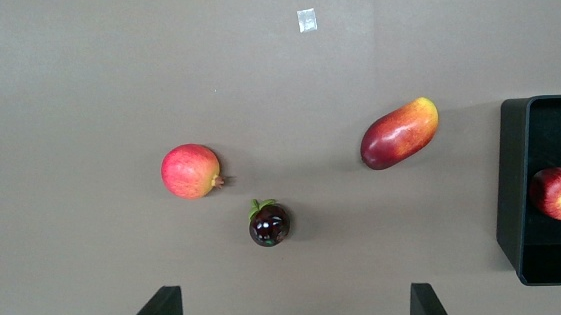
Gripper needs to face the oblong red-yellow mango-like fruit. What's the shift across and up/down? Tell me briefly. Move the gripper 4.5 inches to the right and 2.0 inches up.
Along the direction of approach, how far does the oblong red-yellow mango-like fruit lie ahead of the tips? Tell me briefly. 13.7 inches in the pointing direction.
